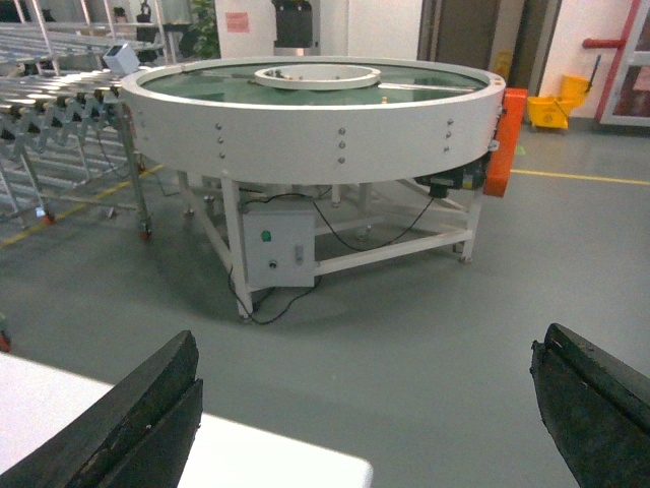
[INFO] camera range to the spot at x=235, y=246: 1500mm
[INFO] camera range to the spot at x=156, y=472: 81mm
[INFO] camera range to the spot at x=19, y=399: 400mm
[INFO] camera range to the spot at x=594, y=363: 84mm
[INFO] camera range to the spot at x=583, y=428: 83mm
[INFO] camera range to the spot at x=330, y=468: 333mm
